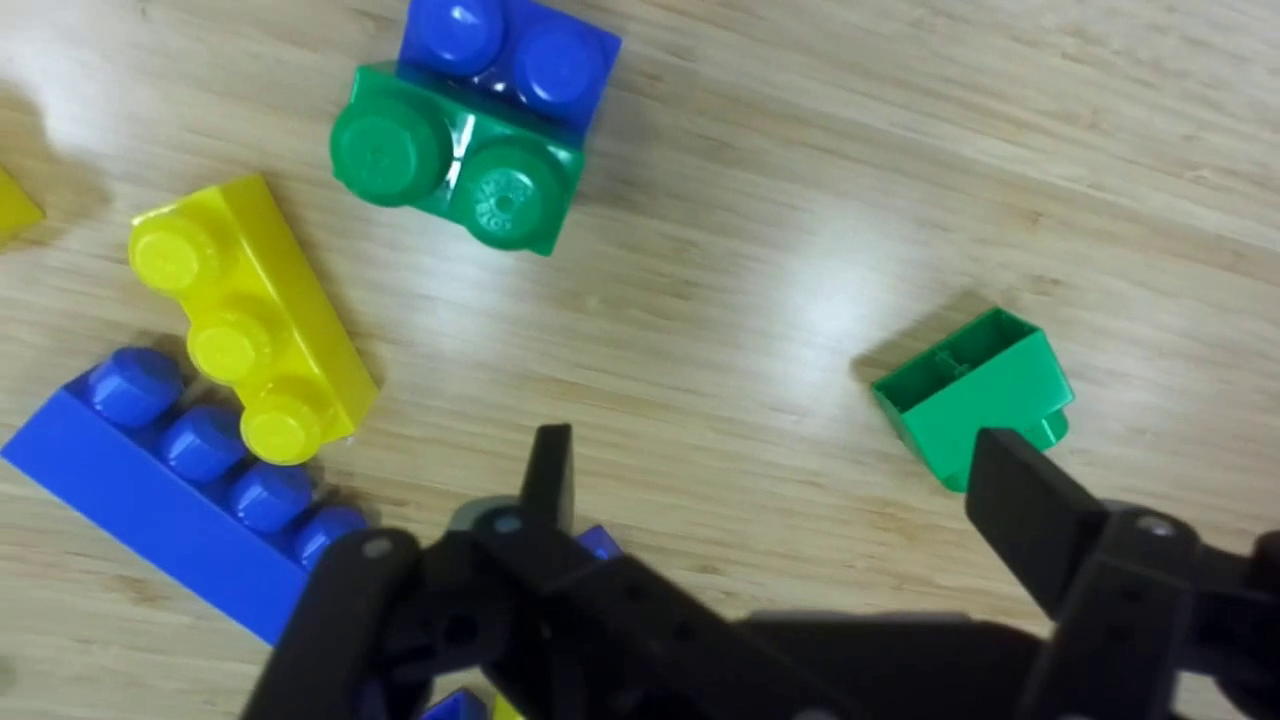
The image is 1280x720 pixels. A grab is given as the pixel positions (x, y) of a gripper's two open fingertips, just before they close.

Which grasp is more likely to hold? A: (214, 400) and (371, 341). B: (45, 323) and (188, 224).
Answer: A

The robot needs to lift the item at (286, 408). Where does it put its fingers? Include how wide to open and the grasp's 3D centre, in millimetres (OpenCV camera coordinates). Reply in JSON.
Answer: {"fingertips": [[179, 355], [353, 280]], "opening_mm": 68, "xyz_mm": [-131, -16, 258]}

